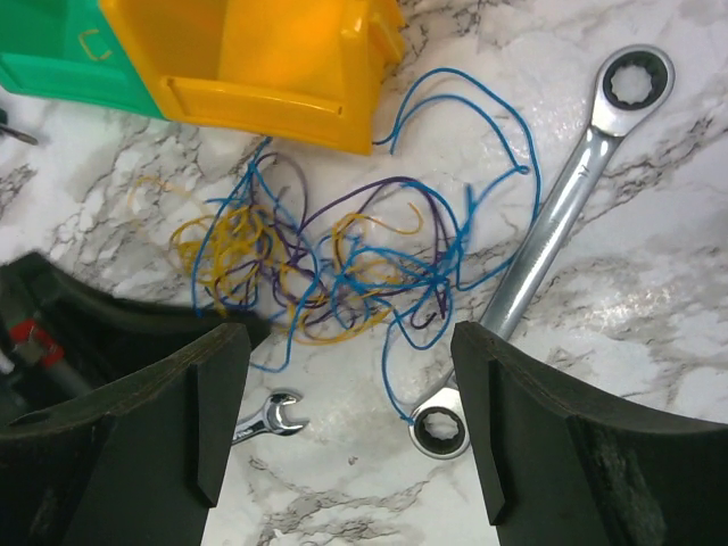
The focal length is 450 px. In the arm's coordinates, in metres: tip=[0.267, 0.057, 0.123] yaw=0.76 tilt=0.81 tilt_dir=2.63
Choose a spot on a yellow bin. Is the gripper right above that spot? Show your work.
Yellow bin: at (291, 68)
Spot straight below the gripper: (415, 290)
Gap right in the image ≈ -0.069 m
Gap up in the image ≈ 0.126 m
Image right, in the arm's axes = (cos(yaw), sin(yaw)) = (cos(0.76), sin(0.76)) = (0.725, 0.689)
Image up, in the arm's axes = (-sin(yaw), cos(yaw)) = (-0.689, 0.725)
Move = gap right × image right + gap up × image up = -0.069 × (0.725, 0.689) + 0.126 × (-0.689, 0.725) = (-0.137, 0.044) m
Target = tip + move = (0.267, 0.057) + (-0.137, 0.044) = (0.130, 0.101) m
Length of the move = √((-0.137)² + 0.044²) = 0.144 m
Lined up (within 0.02 m)? 0.144 ≥ 0.02, so no
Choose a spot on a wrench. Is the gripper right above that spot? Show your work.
Wrench: at (615, 118)
Spot straight below the gripper: (415, 290)
Gap right in the image ≈ 0.097 m
Gap up in the image ≈ 0.085 m
Image right, in the arm's axes = (cos(yaw), sin(yaw)) = (cos(0.76), sin(0.76)) = (0.725, 0.689)
Image up, in the arm's axes = (-sin(yaw), cos(yaw)) = (-0.689, 0.725)
Move = gap right × image right + gap up × image up = 0.097 × (0.725, 0.689) + 0.085 × (-0.689, 0.725) = (0.012, 0.128) m
Target = tip + move = (0.267, 0.057) + (0.012, 0.128) = (0.279, 0.185) m
Length of the move = √(0.012² + 0.128²) = 0.129 m
Lined up (within 0.02 m)? 0.129 ≥ 0.02, so no
